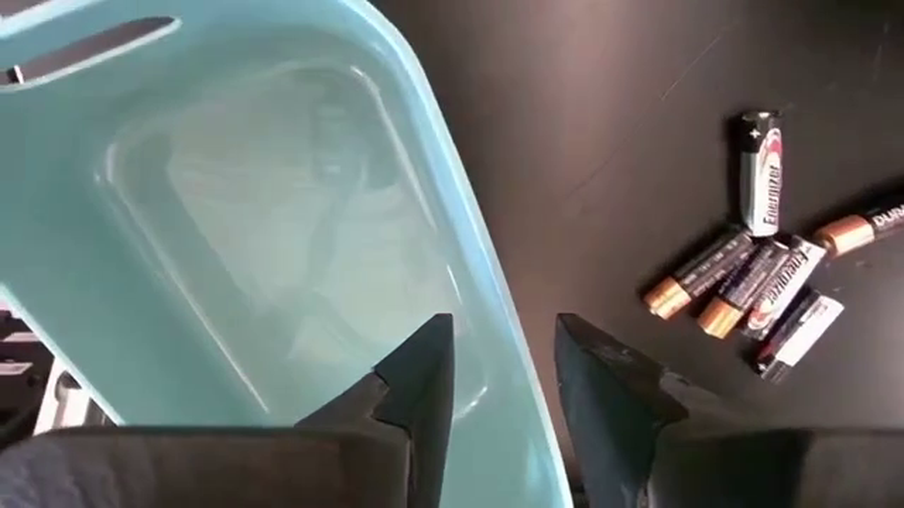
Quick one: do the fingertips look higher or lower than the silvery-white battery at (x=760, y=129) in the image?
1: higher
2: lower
2: lower
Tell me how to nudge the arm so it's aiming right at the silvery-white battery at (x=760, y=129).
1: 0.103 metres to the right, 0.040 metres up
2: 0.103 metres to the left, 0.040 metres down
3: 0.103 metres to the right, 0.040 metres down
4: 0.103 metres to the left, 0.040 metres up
1: 0.103 metres to the right, 0.040 metres up
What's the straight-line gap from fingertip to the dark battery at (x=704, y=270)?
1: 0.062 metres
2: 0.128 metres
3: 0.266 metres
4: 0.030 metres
2: 0.128 metres
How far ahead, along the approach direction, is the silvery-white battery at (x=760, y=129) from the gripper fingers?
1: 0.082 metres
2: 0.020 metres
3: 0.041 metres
1: 0.082 metres
